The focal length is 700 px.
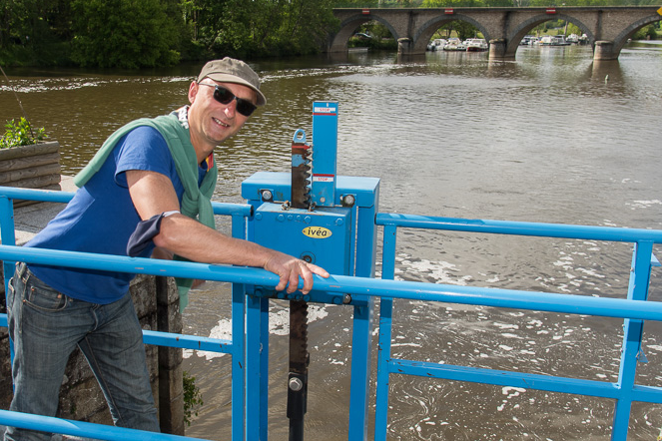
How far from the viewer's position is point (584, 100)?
105 ft

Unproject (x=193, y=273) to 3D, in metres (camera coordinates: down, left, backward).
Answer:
(0.16, 0.42, -2.07)

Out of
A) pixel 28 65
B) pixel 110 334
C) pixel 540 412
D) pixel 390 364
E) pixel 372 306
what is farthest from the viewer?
pixel 28 65

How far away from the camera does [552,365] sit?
7.91 meters

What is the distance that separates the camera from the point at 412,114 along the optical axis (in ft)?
84.7

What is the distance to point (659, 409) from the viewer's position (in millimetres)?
7073

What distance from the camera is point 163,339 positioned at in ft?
11.1

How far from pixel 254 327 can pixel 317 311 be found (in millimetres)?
6138

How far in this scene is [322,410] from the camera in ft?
22.2

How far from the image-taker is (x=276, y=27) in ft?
198

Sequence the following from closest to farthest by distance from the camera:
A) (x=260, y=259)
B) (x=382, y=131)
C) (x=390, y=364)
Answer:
1. (x=260, y=259)
2. (x=390, y=364)
3. (x=382, y=131)

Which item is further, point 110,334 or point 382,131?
point 382,131

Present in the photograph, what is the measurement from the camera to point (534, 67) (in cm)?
5668

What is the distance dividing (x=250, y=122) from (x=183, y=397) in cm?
1616

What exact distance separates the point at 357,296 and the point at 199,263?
731mm

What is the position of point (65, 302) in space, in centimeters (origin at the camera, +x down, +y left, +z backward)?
(27, 88, -223)

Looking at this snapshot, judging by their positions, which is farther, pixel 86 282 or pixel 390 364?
pixel 390 364

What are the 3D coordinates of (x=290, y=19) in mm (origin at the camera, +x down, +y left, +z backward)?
(-17694, 3677, -61226)

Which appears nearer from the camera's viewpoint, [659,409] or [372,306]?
[659,409]

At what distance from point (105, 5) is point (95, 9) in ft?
2.71

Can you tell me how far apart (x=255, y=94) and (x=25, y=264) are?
0.98 metres

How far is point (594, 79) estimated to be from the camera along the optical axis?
44370 millimetres

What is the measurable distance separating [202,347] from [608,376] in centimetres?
565
